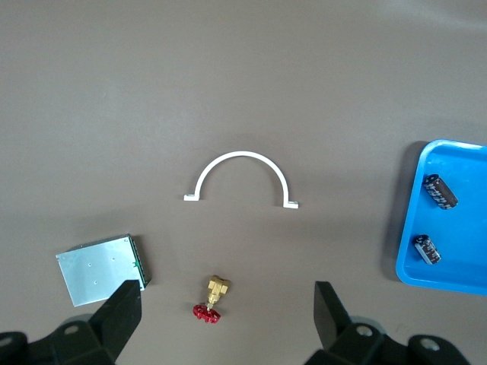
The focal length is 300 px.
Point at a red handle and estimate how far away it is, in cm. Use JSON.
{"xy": [210, 315], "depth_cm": 52.0}
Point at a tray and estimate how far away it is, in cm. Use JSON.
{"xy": [457, 230], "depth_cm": 54.5}
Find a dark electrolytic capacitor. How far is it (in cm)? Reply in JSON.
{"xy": [434, 184], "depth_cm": 50.3}
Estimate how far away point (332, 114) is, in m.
0.52
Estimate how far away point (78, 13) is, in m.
0.49
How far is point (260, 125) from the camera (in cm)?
51.6
